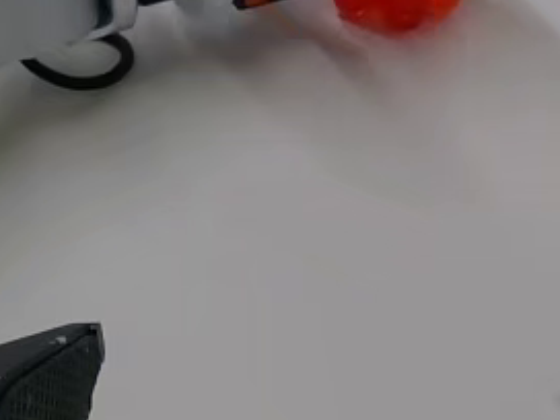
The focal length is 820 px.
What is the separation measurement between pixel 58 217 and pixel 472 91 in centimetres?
17.0

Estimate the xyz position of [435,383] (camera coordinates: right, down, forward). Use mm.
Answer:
(47, 52, 240)

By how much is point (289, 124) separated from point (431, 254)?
8.2 cm

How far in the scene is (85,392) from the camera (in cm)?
9.6

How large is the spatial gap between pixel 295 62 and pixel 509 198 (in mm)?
109

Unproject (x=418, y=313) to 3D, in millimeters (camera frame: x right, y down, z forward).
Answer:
(45, 33, 258)

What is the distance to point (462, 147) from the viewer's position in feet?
1.022

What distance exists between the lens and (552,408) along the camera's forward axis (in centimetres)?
23.2

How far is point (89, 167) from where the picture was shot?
1.004 ft

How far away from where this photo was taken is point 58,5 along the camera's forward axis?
282 mm

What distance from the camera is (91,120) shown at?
0.323 meters

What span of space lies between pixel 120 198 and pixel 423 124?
0.120 m

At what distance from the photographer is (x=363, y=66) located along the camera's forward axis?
1.132 feet

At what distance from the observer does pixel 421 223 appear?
0.937 feet

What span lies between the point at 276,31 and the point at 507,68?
0.100 m

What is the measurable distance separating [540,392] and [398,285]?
5.7cm

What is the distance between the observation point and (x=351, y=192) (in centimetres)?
29.7

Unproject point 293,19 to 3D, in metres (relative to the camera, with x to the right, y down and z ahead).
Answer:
(0.006, -0.084, 0.366)
